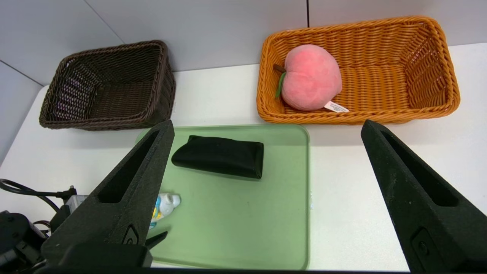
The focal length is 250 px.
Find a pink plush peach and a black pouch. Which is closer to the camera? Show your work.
Pink plush peach: at (312, 84), depth ≈ 41.1 cm
Black pouch: at (220, 155), depth ≈ 45.4 cm
Comparison: 41.1 < 45.4
Closer: pink plush peach
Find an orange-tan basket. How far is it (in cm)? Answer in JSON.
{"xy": [389, 52], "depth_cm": 46.2}
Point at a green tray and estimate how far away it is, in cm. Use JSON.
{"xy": [237, 225], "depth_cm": 43.4}
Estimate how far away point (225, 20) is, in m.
0.48
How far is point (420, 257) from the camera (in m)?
0.08
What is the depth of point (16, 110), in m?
0.70
